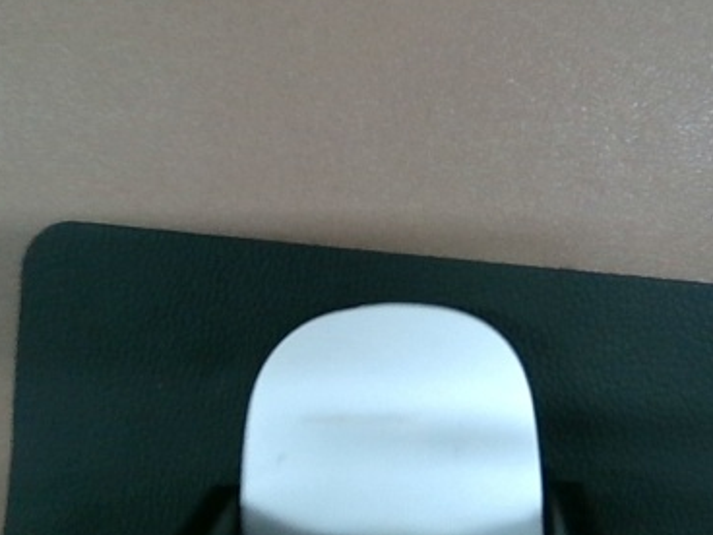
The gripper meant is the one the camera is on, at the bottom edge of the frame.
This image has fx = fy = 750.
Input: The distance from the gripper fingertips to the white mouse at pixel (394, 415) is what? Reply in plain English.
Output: Straight-line range from the fingertips to the white mouse: 1.3in.
